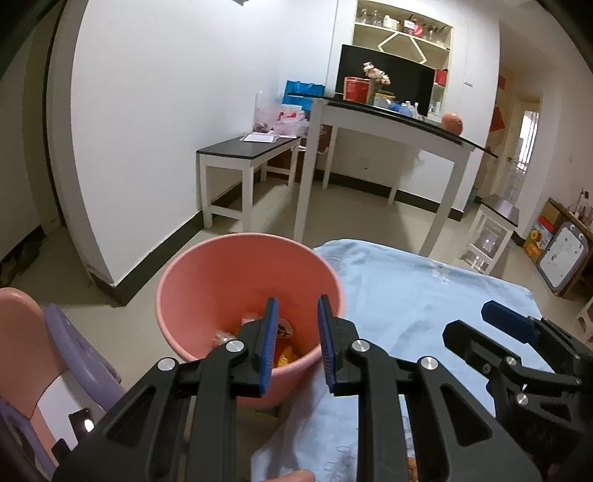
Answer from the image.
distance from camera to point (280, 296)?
39 centimetres.
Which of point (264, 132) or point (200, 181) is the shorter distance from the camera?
Point (200, 181).
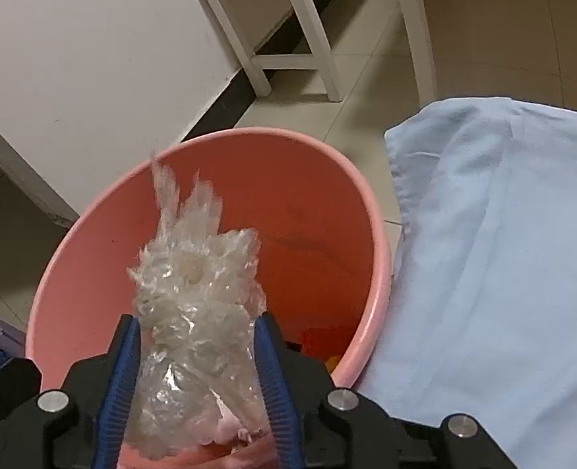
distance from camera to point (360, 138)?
98 centimetres.
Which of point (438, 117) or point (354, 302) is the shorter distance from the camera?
Point (438, 117).
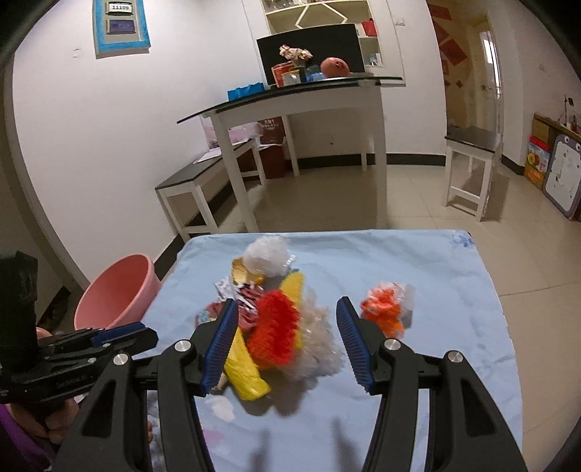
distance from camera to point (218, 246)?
39 centimetres.
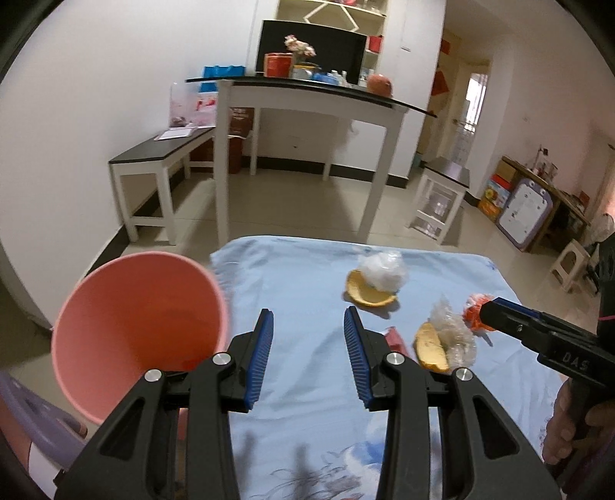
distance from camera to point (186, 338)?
33 centimetres.
